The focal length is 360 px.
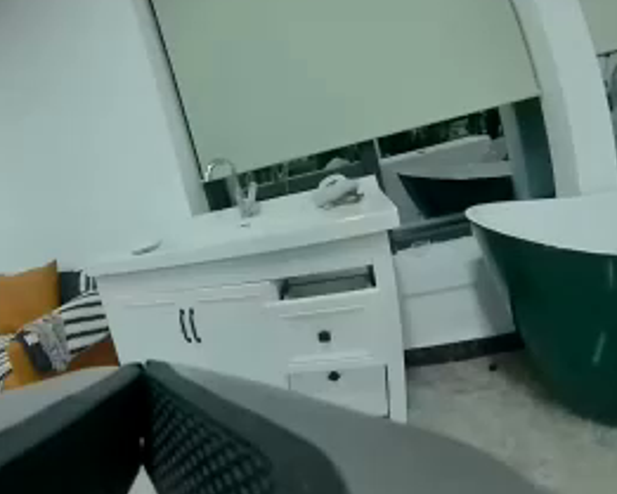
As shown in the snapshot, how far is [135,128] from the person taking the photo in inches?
57.80

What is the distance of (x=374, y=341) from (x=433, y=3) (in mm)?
1370

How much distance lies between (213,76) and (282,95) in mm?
346

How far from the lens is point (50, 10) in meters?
1.30

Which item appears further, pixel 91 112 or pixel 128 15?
pixel 91 112

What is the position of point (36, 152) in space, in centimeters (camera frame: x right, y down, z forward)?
(-147.1, -51.5, 153.1)

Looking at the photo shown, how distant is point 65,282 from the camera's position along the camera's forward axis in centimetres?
166.9

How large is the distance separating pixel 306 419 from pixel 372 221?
3.059ft

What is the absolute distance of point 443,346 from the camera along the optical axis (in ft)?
5.33

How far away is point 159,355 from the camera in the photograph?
122.0cm

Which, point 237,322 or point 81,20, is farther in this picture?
point 81,20

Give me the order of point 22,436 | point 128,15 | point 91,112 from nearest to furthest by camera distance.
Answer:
point 22,436 < point 128,15 < point 91,112

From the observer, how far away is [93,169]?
1.54 m

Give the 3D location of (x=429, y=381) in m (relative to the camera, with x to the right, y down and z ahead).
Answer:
(0.507, 0.537, 1.541)

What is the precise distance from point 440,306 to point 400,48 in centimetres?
106.4

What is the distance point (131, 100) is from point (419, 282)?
150.0 centimetres

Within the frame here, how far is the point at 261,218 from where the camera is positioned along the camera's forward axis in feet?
4.72

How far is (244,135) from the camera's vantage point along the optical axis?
163.7 cm

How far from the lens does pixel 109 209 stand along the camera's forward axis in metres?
1.59

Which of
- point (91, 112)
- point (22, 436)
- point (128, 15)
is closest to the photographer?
point (22, 436)

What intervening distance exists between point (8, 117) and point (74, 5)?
0.81 m

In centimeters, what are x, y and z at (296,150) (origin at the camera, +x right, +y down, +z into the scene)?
(-3.9, -43.4, 163.9)
